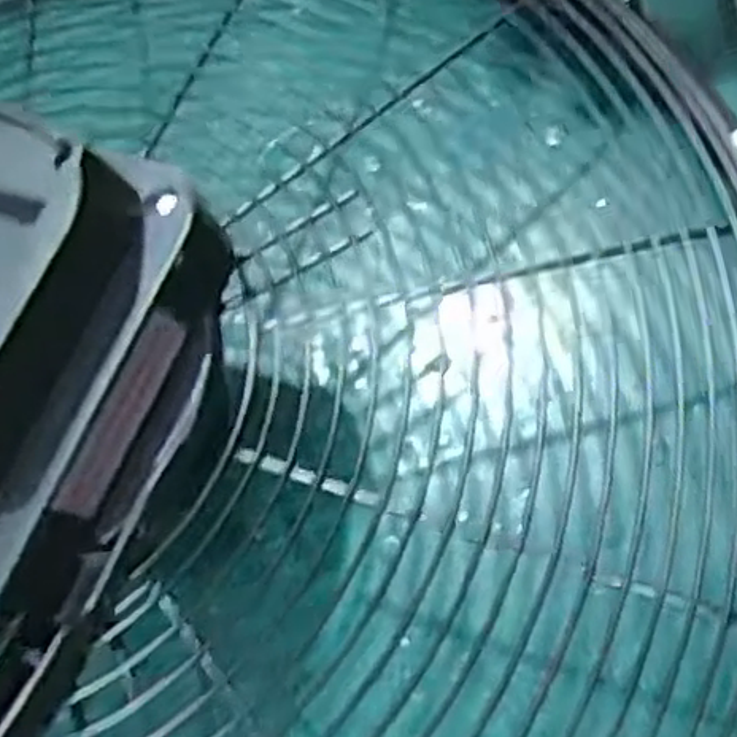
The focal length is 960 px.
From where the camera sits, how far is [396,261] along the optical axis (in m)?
0.346

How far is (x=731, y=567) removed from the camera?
0.288m

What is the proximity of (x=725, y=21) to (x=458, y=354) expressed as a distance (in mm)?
220

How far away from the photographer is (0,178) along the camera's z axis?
0.780 ft

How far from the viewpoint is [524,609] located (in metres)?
0.302

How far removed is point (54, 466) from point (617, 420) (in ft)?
0.547

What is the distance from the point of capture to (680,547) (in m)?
0.294

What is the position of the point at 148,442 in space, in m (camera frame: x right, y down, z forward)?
(-0.052, 0.017, 0.258)

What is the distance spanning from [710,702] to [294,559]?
0.442ft

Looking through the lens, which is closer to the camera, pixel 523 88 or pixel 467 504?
pixel 467 504

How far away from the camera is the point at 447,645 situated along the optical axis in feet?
0.995

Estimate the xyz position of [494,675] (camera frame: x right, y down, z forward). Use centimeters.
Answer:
(4.0, 9.1, 29.7)

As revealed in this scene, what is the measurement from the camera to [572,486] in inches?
12.17

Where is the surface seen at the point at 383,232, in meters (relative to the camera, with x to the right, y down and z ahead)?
(0.007, -0.050, 0.351)

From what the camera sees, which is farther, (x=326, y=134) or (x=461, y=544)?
(x=326, y=134)

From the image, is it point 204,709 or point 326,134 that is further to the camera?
point 326,134

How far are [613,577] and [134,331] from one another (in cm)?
16.0

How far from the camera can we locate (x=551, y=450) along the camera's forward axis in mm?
313

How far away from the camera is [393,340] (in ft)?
1.103

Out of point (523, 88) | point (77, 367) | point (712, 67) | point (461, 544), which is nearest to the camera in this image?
point (77, 367)

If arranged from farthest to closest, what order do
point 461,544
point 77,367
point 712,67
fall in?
1. point 712,67
2. point 461,544
3. point 77,367

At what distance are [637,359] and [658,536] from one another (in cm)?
5.7

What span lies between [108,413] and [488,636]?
0.134m
